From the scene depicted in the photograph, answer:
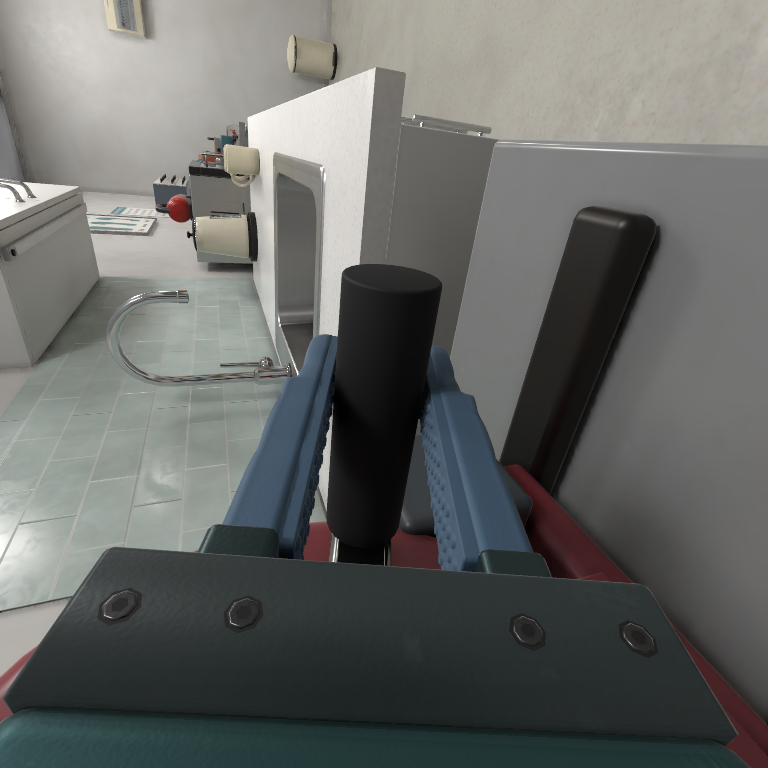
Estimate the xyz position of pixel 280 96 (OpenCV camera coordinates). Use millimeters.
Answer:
(-920, -2556, 3715)

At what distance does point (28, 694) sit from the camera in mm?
43

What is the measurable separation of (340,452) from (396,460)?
1.9 centimetres

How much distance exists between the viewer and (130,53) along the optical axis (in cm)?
325.7

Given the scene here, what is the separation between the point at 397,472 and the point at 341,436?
2.4 cm

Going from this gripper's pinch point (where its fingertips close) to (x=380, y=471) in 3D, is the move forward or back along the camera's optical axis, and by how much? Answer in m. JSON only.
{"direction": "back", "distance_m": 0.027}

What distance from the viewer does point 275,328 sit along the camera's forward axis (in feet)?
3.944

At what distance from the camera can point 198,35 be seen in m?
3.339

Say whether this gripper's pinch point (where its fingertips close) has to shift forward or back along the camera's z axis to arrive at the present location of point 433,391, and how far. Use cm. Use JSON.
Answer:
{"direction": "back", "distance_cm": 3.6}

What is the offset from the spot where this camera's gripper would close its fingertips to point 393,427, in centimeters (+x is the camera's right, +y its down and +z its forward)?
(0.5, 2.4, -3.5)

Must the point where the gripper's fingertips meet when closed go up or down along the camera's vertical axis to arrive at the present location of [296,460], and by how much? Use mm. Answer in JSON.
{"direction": "down", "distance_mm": 27}

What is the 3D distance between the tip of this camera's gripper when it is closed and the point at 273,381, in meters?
0.842

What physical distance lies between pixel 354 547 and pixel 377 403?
0.212ft

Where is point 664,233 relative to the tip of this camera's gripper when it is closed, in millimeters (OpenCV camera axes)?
(140, -64, 37)

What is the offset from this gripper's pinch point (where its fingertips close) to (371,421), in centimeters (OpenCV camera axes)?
(-0.2, 2.2, -3.7)

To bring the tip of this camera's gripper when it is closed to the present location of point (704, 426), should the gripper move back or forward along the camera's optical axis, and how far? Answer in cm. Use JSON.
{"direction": "forward", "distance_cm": 2.6}

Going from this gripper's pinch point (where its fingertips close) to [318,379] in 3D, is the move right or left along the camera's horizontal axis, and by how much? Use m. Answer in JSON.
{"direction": "left", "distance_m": 0.018}

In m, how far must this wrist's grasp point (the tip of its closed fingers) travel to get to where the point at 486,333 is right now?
0.205

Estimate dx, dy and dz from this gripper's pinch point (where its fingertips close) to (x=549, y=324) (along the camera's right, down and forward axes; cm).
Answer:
(10.0, -2.5, 8.0)

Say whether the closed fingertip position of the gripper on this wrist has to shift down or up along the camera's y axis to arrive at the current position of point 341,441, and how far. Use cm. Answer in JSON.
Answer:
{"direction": "down", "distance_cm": 2.9}
